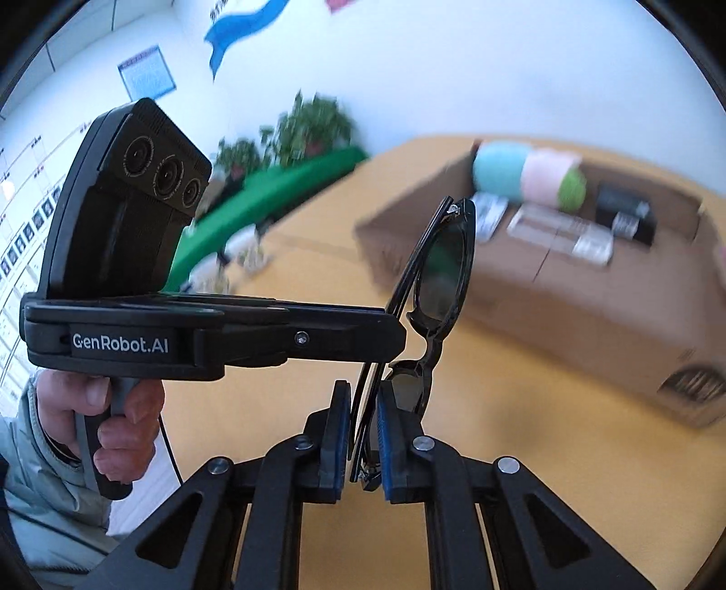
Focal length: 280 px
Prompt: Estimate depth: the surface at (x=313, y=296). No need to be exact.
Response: 16 inches.

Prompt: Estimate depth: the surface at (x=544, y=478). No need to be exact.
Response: 6 inches.

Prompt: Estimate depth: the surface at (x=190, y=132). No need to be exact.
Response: 63 inches.

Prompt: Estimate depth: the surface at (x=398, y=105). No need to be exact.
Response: 35 inches.

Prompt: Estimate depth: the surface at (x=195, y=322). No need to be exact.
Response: 3 inches.

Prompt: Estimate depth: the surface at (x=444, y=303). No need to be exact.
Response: 5 inches.

